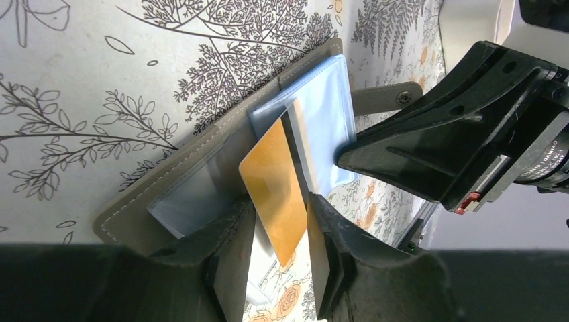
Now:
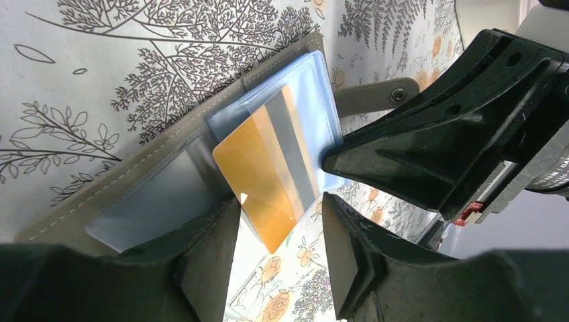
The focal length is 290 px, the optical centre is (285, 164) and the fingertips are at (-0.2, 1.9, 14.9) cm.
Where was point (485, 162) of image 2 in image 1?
[483, 157]
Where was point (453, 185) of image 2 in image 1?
[455, 177]
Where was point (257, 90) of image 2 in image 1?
[292, 88]
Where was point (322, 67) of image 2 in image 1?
[344, 70]
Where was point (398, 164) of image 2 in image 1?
[406, 159]
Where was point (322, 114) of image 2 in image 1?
[340, 113]
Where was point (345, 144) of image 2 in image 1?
[358, 141]
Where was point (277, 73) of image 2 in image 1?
[308, 73]
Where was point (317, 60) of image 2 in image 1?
[341, 63]
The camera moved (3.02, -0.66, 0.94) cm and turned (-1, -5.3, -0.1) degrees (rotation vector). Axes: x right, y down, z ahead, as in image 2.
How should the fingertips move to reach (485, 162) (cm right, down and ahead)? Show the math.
In image 1: (483, 157)
Lens distortion: small
With the camera's turn undone = (483, 157) rotated by (1, 5.3, 0.1) degrees = (525, 152)
Shift in x = 525 − 485 = 40 px
Pixels from centre = 525 − 285 = 240 px
Depth = (focal length × move right − pixels from centre × move ahead) ÷ shift = (290 × 3.02 − 240 × 0.94) ÷ 40 = (875.8 − 225.6) ÷ 40 = 650.2 ÷ 40 = 16.3 cm
Right of the camera = (x − centre x) × depth ÷ focal length = (485 − 285) × 16.3 ÷ 290 = 11.2 cm
Down from the camera = (y − centre y) × depth ÷ focal length = (162 − 164) × 16.3 ÷ 290 = -0.1 cm
From the fingertips = (right, down, depth) − fingertips = (11.2, -0.1, 16.3) − (-0.2, 1.9, 14.9) = (11.4, -2.0, 1.4) cm
Between the fingers? no
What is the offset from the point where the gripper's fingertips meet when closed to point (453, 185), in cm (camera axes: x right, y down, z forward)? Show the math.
In image 1: (455, 177)
Lens distortion: small
With the camera's turn undone = (455, 177) rotated by (1, 5.3, 0.1) degrees = (493, 173)
Shift in x = 493 − 453 = 40 px
Pixels from centre = 493 − 285 = 208 px
Depth = (focal length × move right − pixels from centre × move ahead) ÷ shift = (290 × 3.02 − 208 × 0.94) ÷ 40 = (875.8 − 195.52) ÷ 40 = 680.28 ÷ 40 = 17.0 cm
Right of the camera ≈ 10.0 cm
Down from the camera ≈ 1.3 cm
From the fingertips = (right, down, depth) − fingertips = (10.0, 1.3, 17.0) − (-0.2, 1.9, 14.9) = (10.2, -0.6, 2.1) cm
Between the fingers? no
